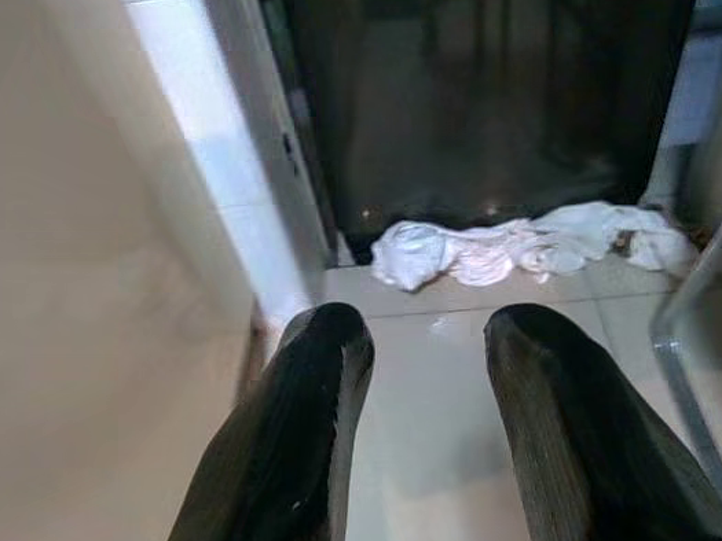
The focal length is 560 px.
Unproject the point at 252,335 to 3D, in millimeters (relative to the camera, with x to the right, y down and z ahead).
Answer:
(-157, 96, 822)

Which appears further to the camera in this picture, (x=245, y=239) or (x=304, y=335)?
(x=245, y=239)

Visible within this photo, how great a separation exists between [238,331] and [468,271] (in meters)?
0.42

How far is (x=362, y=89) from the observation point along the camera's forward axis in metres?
0.92

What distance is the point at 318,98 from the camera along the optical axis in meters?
0.90

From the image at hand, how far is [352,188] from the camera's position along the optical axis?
105.0cm

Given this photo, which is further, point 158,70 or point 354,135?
point 354,135

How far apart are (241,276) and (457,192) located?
47.4cm

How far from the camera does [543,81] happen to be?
2.968 feet

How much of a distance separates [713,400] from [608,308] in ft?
0.65

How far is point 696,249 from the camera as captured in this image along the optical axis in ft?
3.04

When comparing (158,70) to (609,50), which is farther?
(609,50)

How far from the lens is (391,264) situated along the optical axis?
101.0 cm

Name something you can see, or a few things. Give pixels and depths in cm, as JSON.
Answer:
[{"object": "crumpled white cloth", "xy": [506, 247], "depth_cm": 100.5}]

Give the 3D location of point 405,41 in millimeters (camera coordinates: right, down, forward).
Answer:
(69, -359, 872)

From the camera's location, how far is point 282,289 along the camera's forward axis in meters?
0.86

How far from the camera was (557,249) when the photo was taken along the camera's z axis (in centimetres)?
98.4

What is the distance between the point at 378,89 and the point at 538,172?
34.6 cm
